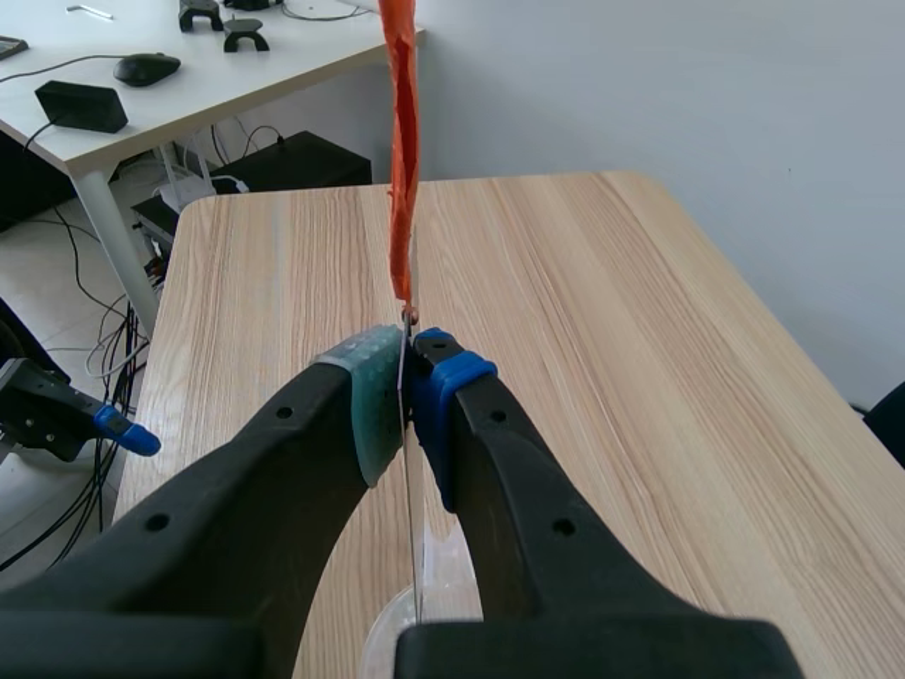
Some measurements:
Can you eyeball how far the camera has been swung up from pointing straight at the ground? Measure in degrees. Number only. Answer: 43
